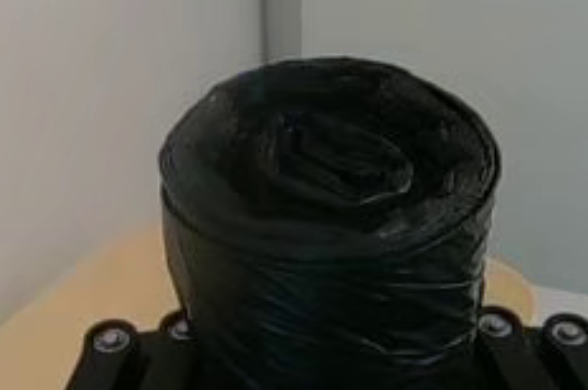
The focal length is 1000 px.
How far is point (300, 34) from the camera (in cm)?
87.3
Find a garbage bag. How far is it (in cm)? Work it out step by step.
Pixel: (328, 229)
Opposite edges: (168, 254), (485, 254)
Span in pixels = 485 - 168 = 317 px
Physical span: about 4.6 cm
Distance from the camera = focal length * physical span / span in pixels = 1000 * 4.6 / 317 = 14.5 cm
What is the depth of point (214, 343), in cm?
14.8
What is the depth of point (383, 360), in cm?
14.1
